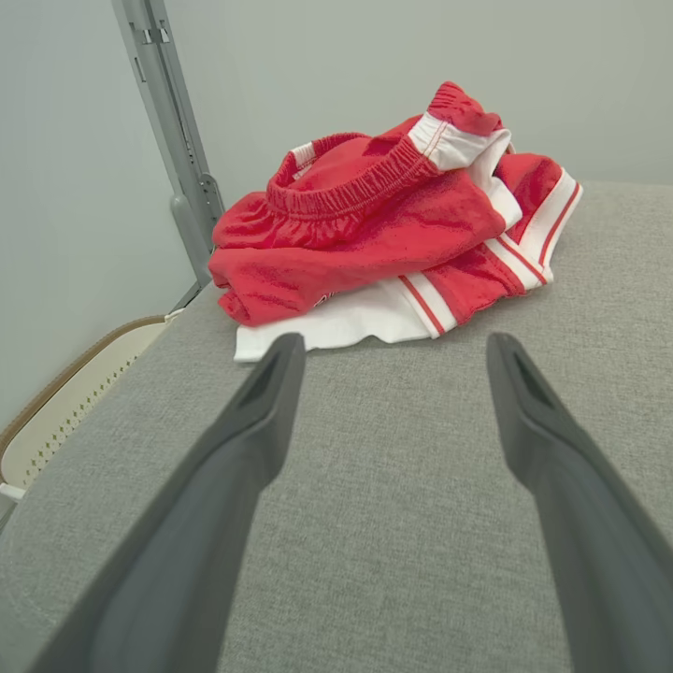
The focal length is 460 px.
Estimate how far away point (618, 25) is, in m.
0.619
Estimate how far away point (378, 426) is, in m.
0.233
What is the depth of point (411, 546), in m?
0.192
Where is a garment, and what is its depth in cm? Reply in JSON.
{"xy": [390, 221], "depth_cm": 27.6}
